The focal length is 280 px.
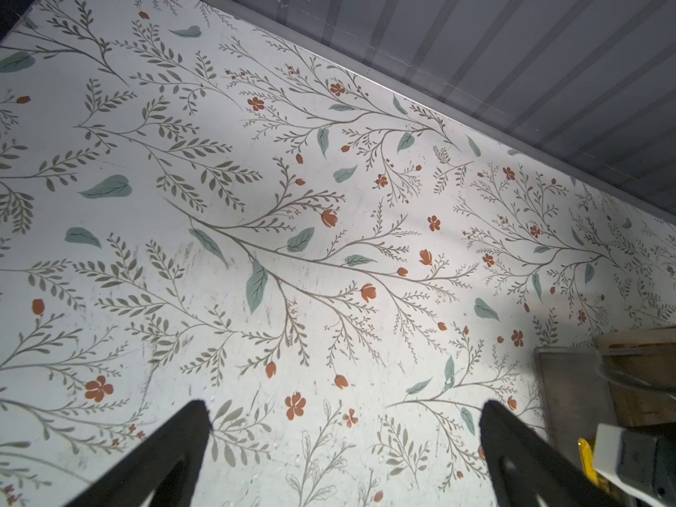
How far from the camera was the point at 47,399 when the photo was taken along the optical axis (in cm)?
17.6

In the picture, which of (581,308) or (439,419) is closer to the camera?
(439,419)

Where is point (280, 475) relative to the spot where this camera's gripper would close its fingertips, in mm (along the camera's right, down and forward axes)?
(-42, 95, 104)

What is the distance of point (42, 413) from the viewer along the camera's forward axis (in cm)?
17.3

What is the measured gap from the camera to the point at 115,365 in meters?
0.19

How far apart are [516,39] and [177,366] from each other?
437mm

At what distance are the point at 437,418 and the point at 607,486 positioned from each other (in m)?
0.11

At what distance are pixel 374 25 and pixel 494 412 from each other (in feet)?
1.24

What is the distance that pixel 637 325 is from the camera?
0.35 m

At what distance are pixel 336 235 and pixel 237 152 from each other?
0.11 m

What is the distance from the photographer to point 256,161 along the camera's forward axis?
0.852ft

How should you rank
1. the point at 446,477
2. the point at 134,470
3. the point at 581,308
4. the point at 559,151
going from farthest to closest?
the point at 559,151, the point at 581,308, the point at 446,477, the point at 134,470

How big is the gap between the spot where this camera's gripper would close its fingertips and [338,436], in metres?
0.15

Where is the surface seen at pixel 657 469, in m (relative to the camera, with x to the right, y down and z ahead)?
(0.181, 0.114, 0.157)

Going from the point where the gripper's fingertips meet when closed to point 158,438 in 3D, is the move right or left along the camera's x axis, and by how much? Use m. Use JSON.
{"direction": "left", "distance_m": 0.049}

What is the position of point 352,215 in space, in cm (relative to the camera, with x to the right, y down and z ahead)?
(1.4, -3.5, 27.4)

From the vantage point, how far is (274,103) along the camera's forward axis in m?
0.28

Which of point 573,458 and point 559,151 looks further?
point 559,151

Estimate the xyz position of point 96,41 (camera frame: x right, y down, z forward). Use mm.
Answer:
(-206, -169, 245)

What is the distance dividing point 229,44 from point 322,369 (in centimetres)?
30.4

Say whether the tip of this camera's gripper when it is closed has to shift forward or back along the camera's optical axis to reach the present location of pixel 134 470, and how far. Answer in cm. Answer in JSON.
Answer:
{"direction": "back", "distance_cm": 3.0}

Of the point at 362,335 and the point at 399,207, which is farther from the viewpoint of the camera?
the point at 399,207

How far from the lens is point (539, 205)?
0.36 metres

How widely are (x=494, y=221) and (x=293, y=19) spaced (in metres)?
0.33

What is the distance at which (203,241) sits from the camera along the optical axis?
0.23 meters

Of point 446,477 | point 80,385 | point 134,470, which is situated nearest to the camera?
point 134,470

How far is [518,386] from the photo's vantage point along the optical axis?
0.28 m
